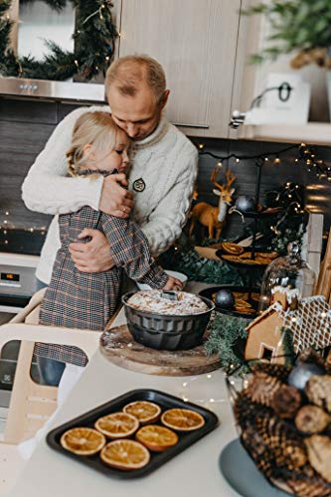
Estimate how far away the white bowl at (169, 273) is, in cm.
193.6
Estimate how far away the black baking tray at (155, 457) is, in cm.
105.2
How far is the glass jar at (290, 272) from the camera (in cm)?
147.8
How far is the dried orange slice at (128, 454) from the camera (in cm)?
96.0
